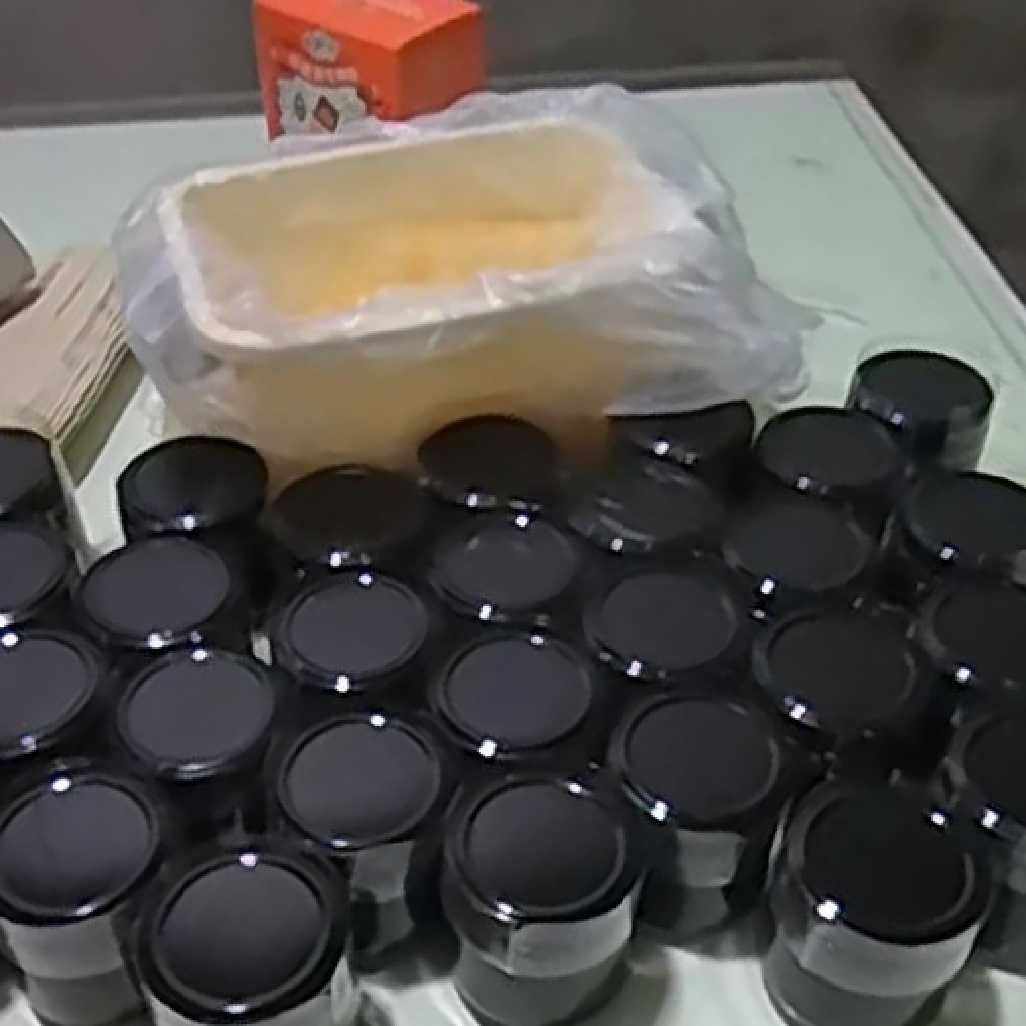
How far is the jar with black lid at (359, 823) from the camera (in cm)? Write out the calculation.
Opposite edges: (362, 713), (362, 961)
True span ≈ 9.0 cm
Span in pixels = 961 - 713 = 248 px
Focal length ≈ 1330 px
Depth = focal length · true span / span in pixels = 1330 · 9.0 / 248 = 48.3 cm
